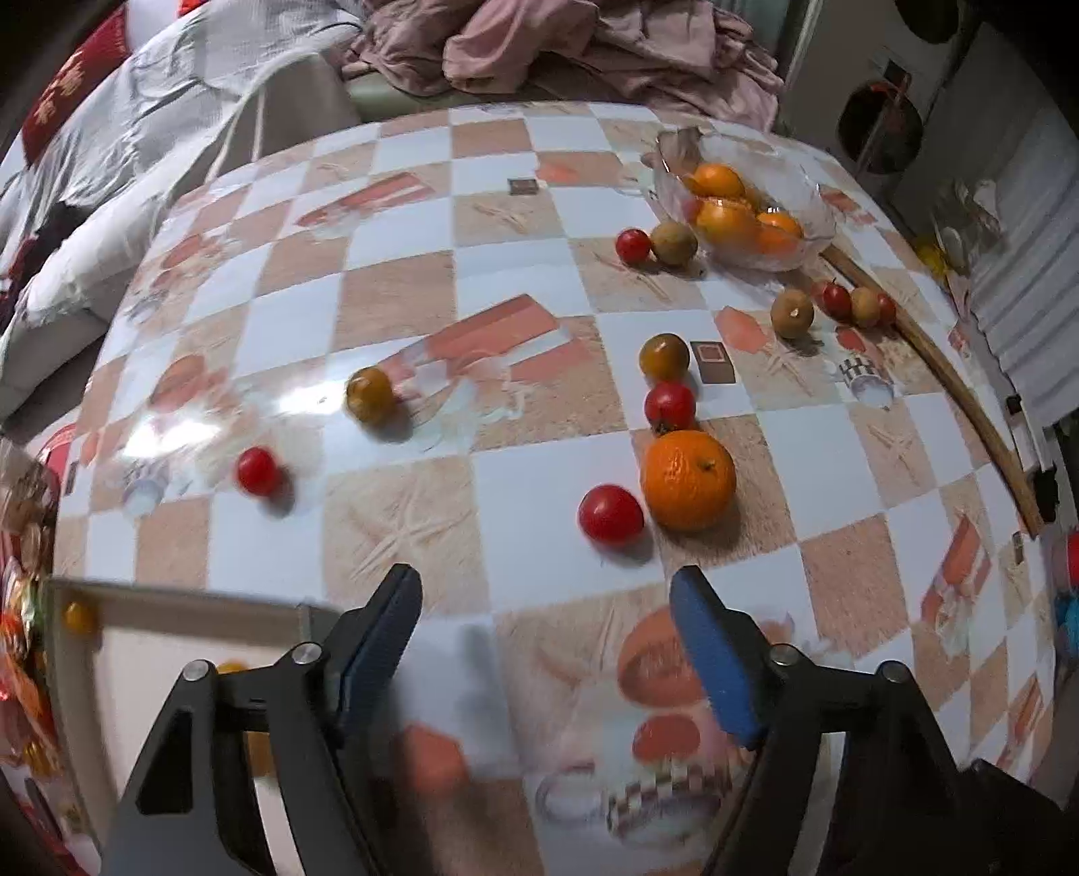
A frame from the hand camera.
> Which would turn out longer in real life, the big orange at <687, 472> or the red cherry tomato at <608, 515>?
the big orange
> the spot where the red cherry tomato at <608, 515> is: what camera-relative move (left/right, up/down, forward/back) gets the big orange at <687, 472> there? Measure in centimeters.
left: 2.7 cm, down: 1.5 cm, forward: 0.5 cm
